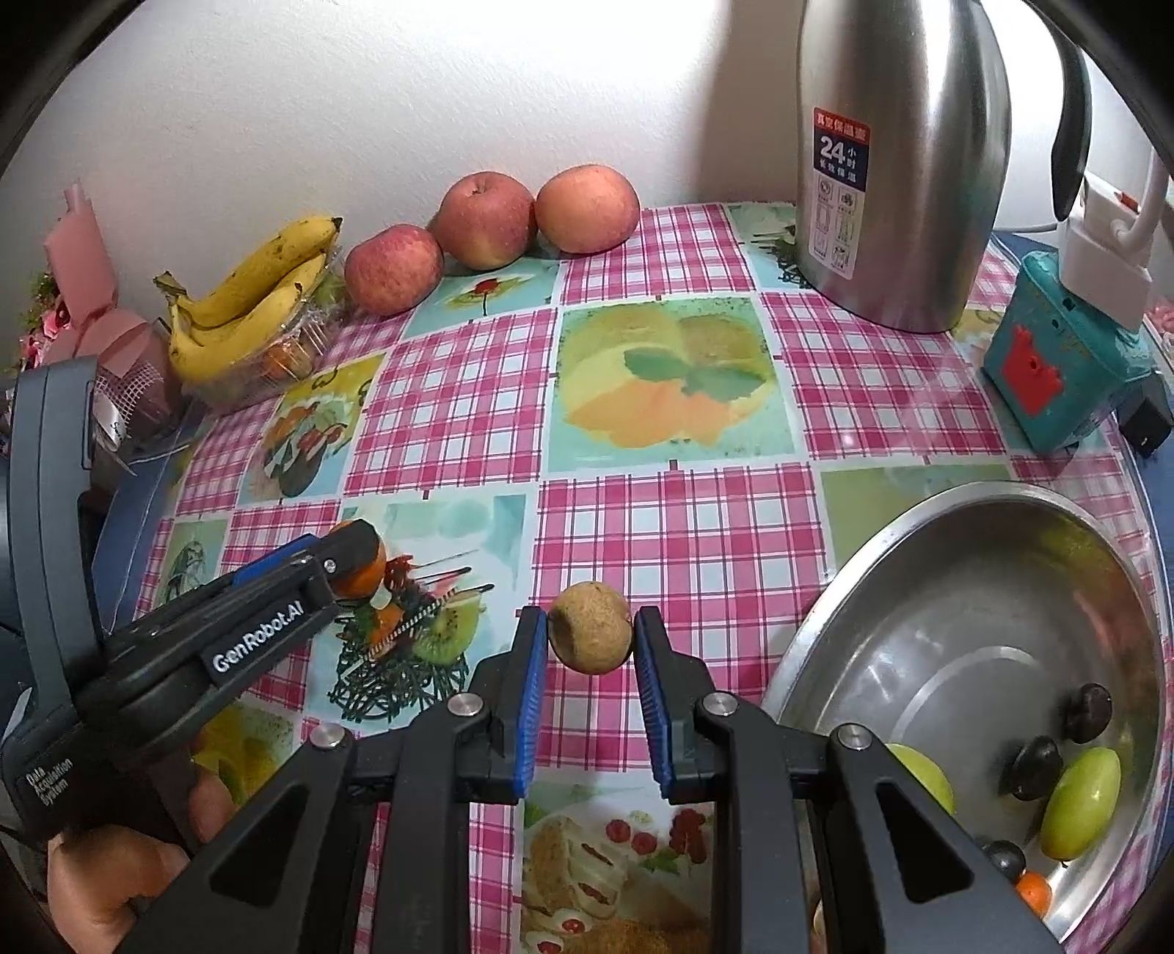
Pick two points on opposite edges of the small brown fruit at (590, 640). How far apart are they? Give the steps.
Physical size ≈ 2.6 cm
Opposite edges: (588, 580), (592, 675)
Size in pixels = √((592 − 588)² + (675 − 580)²) = 95 px
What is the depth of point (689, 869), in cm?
12.2
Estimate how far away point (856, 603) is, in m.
0.13
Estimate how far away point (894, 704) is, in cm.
13.0
